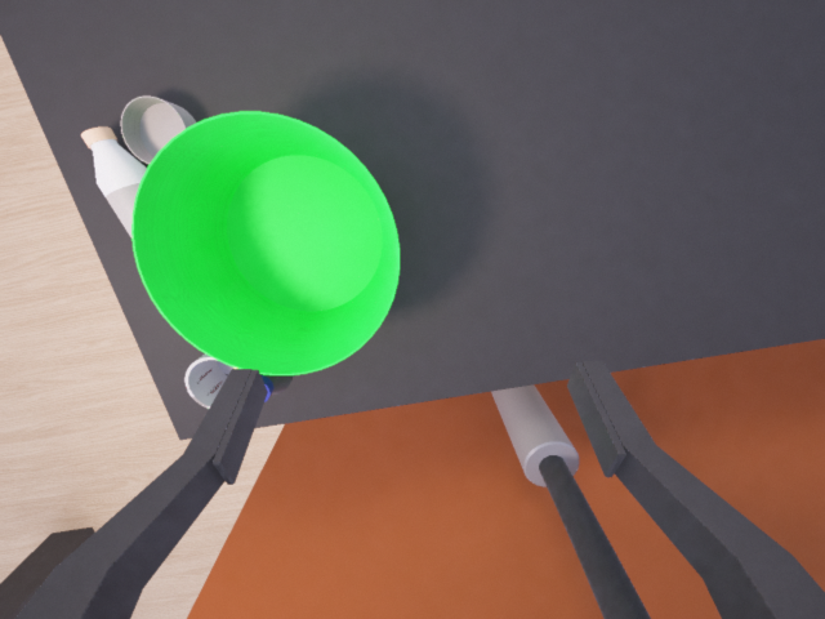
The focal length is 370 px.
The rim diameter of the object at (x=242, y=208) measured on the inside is 0.247 metres.
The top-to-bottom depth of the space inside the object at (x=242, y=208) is 0.139 metres.
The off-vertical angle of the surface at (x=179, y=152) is 5 deg.
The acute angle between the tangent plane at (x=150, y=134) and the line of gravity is 90 deg.
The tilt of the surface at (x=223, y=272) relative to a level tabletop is 78 deg.
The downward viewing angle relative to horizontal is 71 deg.
